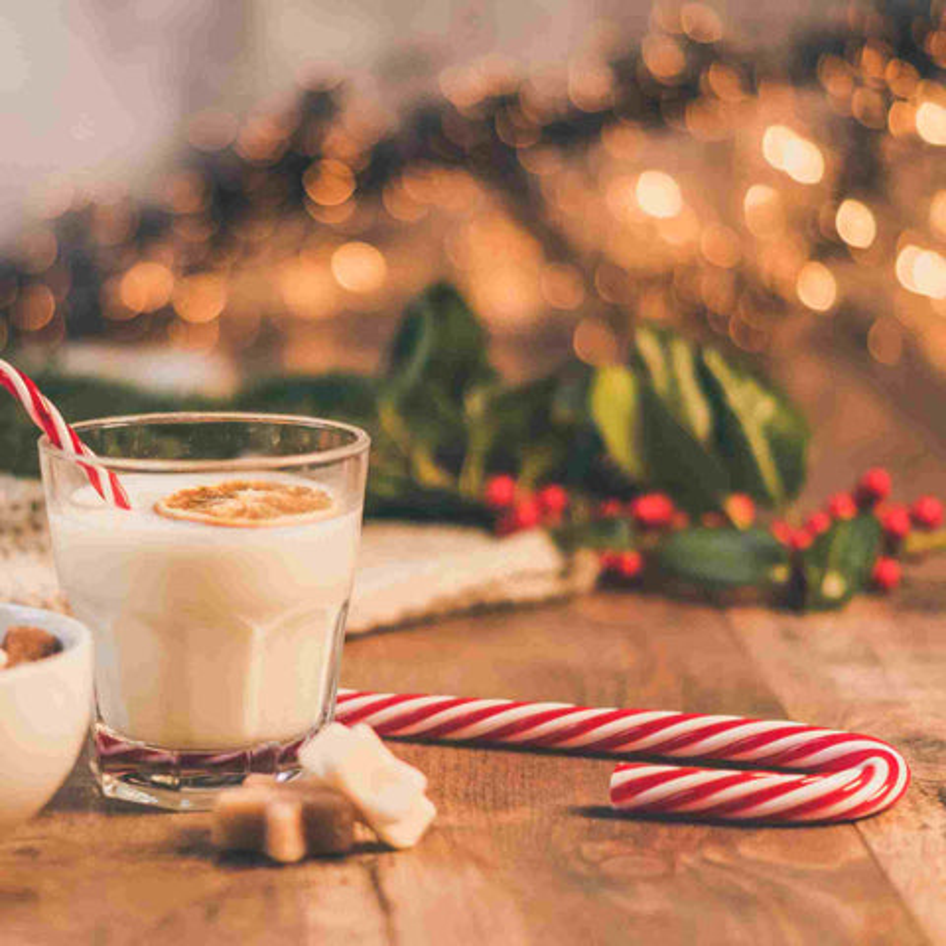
sensor-to-brown sugar cube at (282,820) distance (millimeters) = 563
nearer item, the point at (655,736) vs the point at (489,462) = point at (655,736)
the glass of milk at (209,592) depth (millimeters) = 588
the glass of milk at (209,592) → the brown sugar cube at (282,820) length (millimeters) = 62
